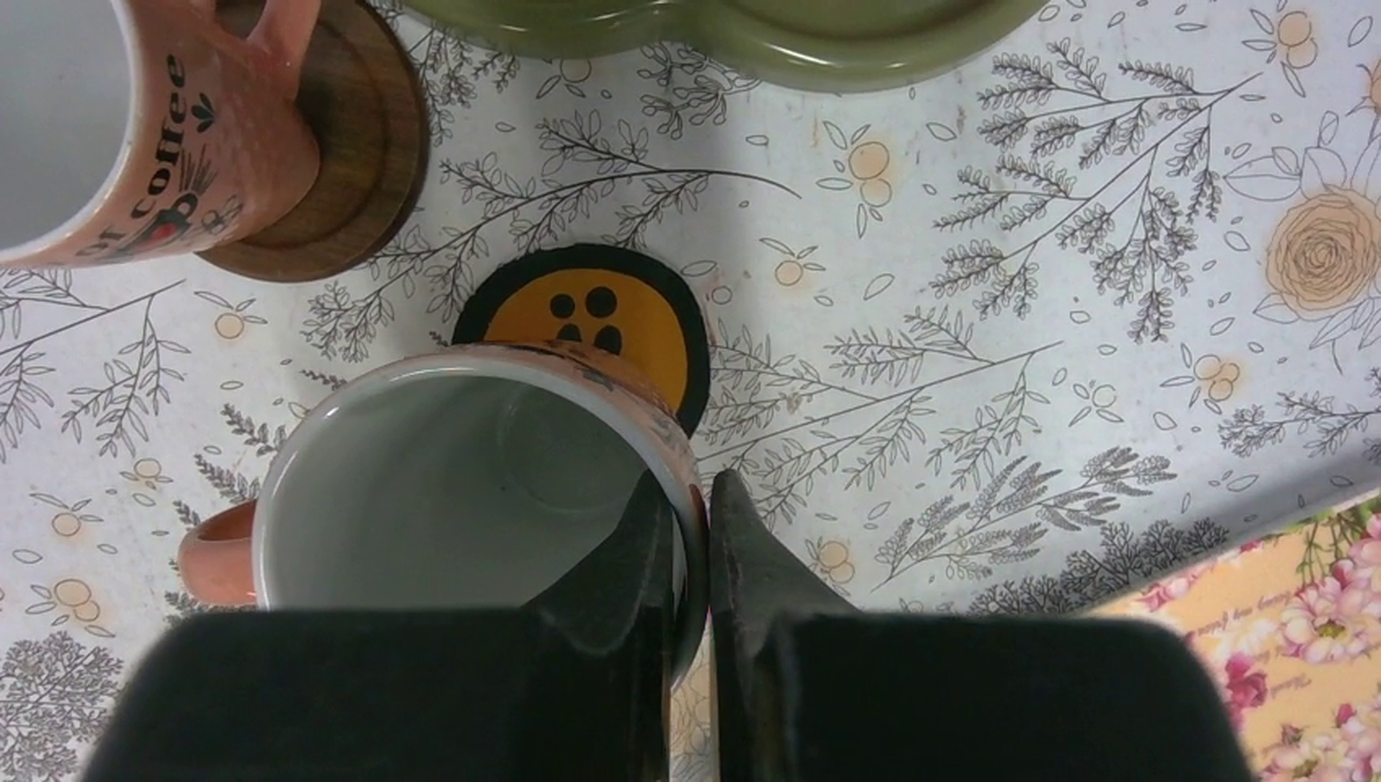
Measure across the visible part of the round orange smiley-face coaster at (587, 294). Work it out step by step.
Physical span ≈ 7.3 cm
Edge pixels: (490, 276), (707, 359)
Span in the image = sqrt((707 - 490)^2 + (359 - 276)^2) = 232 px
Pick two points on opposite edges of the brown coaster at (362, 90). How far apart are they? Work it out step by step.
Physical span ≈ 7.8 cm
Edge pixels: (282, 281), (398, 44)
Span in the image = sqrt((398 - 282)^2 + (281 - 44)^2) = 264 px
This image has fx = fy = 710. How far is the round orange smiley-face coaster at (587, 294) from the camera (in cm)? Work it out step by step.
Distance from the camera = focal length * physical span / span in the image = 710 * 7.3 / 232 = 22.3 cm
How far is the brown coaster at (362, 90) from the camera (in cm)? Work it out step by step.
Distance from the camera = focal length * physical span / span in the image = 710 * 7.8 / 264 = 21.0 cm
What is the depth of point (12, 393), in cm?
22.0
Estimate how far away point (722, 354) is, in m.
0.23
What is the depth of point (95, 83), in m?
0.12
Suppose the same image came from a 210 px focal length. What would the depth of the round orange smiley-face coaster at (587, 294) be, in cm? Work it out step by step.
Distance from the camera = focal length * physical span / span in the image = 210 * 7.3 / 232 = 6.6 cm
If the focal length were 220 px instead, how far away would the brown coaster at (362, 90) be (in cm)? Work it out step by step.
Distance from the camera = focal length * physical span / span in the image = 220 * 7.8 / 264 = 6.5 cm
